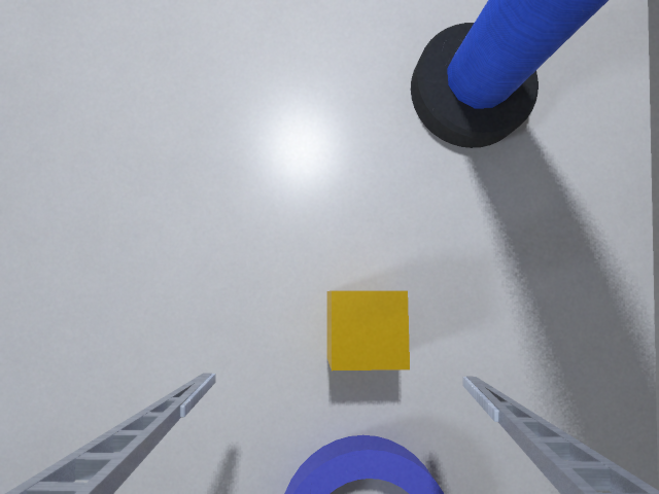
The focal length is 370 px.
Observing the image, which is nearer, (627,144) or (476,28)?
(476,28)

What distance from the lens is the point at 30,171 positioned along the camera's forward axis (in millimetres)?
256

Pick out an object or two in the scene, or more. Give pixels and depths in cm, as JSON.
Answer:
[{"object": "cube", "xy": [368, 329], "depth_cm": 21.3}]

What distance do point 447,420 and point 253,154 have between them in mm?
228

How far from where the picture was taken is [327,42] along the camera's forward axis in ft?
0.930

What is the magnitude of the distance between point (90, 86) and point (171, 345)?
0.634 ft

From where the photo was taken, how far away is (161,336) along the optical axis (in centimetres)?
24.7

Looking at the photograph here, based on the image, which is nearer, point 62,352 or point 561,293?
point 62,352

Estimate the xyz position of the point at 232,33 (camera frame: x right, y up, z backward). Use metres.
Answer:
(-0.073, 0.160, -0.279)

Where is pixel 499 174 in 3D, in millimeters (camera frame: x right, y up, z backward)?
(127, 54, -278)

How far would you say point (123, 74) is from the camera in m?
0.270

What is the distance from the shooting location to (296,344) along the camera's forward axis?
252 mm

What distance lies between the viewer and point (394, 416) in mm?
250

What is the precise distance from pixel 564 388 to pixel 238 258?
245mm

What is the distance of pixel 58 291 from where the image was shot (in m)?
0.247

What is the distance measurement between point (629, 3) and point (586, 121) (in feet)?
0.375

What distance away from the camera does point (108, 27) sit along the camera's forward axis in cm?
27.4

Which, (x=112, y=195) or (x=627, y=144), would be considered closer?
(x=112, y=195)
